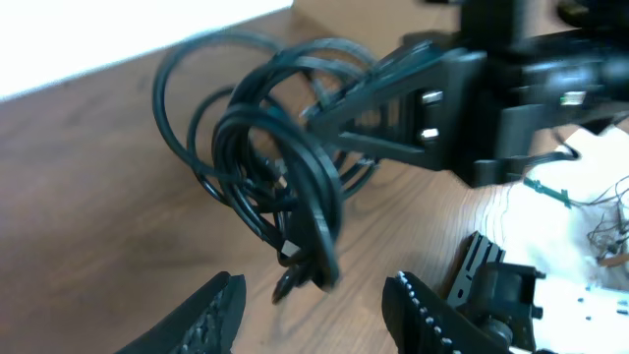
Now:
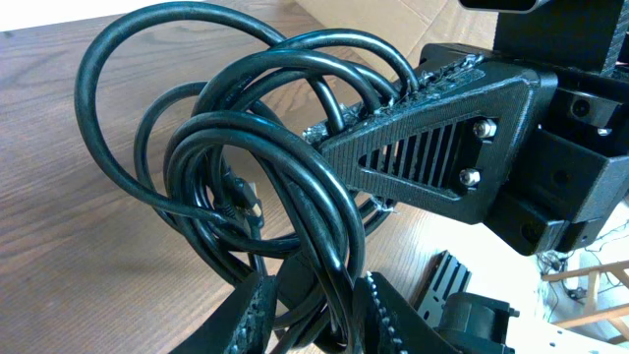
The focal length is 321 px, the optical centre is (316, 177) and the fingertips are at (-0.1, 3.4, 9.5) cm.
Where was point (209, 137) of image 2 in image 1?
[239, 122]
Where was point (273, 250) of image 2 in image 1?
[284, 205]
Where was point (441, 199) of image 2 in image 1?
[408, 152]
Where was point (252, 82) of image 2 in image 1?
[263, 82]
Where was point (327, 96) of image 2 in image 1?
[318, 85]
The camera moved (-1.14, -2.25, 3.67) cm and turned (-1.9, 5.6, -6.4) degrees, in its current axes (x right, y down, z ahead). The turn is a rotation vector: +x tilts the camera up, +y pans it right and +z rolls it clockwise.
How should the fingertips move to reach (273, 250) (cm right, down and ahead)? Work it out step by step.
In image 1: (284, 205)
Lens distortion: small
Without the rotation = (284, 205) rotated by (1.9, -5.6, 6.4) degrees = (250, 189)
Parallax in y = 189 - 250 = -61 px
Pixels from centre = 189 - 177 = 12 px
Depth = (focal length * move down - pixels from centre * move ahead) / parallax = (321 * (-2.25) - 12 * 3.67) / (-61) = (-722.25 - 44.04) / (-61) = -766.29 / (-61) = 12.6 cm
Right of the camera = (x - centre x) * depth / focal length = (273 - 316) * 12.6 / 321 = -1.7 cm
Down from the camera = (y - centre y) * depth / focal length = (250 - 177) * 12.6 / 321 = 2.9 cm
Offset = (right, down, depth) - fingertips = (-1.7, 2.9, 12.6) - (-0.1, 3.4, 9.5) = (-1.6, -0.5, 3.1) cm
Between the fingers? no
